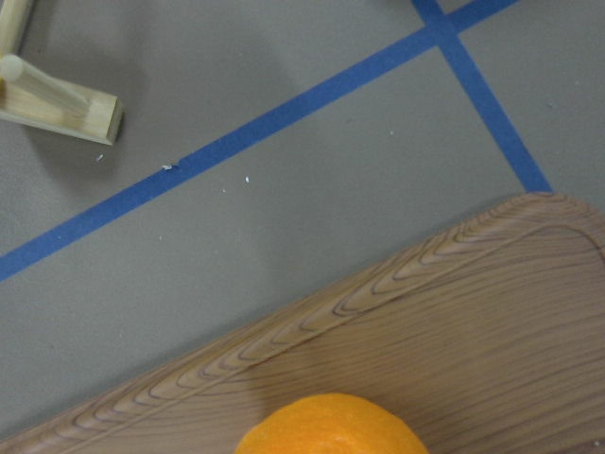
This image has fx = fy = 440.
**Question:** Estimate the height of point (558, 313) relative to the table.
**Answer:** 16 mm.

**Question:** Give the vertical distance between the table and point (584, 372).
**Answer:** 16 mm.

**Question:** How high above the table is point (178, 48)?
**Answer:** 0 mm.

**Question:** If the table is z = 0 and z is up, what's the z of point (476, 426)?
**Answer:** 16 mm.

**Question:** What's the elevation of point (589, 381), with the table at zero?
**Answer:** 16 mm.

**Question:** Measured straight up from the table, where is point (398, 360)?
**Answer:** 15 mm.

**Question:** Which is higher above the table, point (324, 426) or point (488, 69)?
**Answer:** Point (324, 426).

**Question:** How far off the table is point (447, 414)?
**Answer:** 16 mm.

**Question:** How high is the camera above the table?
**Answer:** 192 mm.

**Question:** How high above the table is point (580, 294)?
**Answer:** 16 mm.

